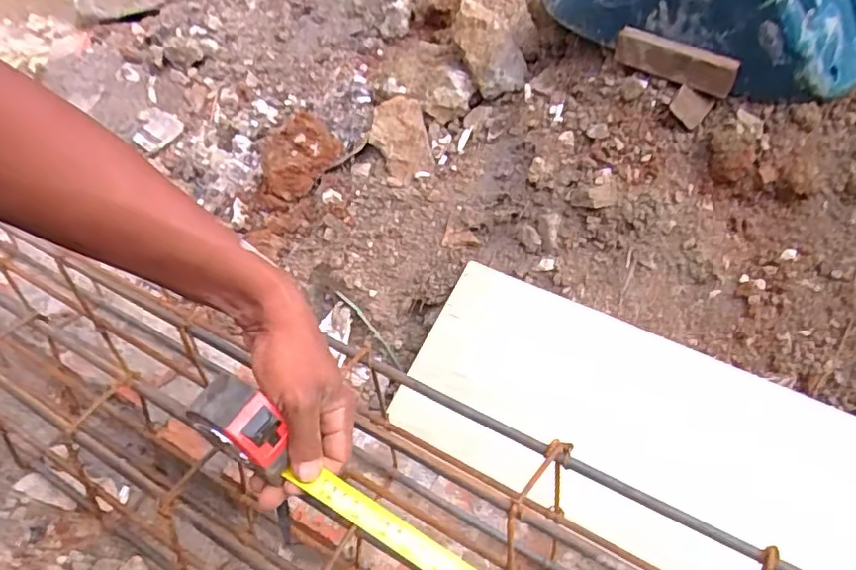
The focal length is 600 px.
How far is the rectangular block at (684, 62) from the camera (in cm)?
73.0
